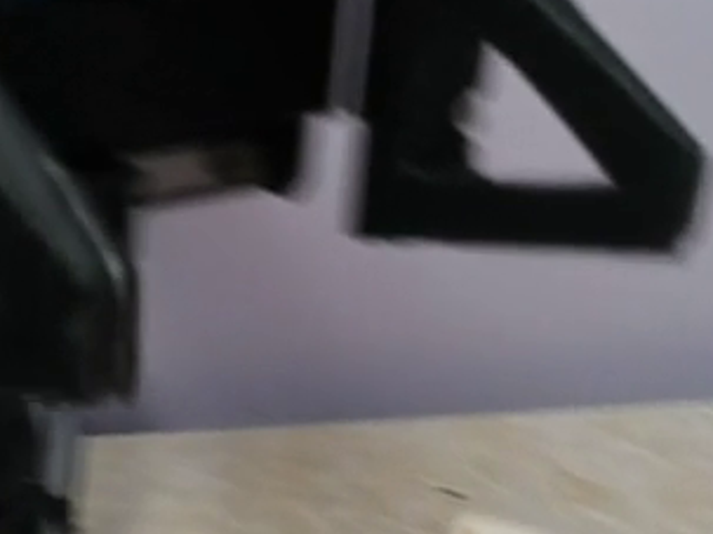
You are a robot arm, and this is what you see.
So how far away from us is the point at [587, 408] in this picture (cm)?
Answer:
86.4
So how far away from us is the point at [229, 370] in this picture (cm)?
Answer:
81.0
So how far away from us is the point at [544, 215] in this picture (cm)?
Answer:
19.1
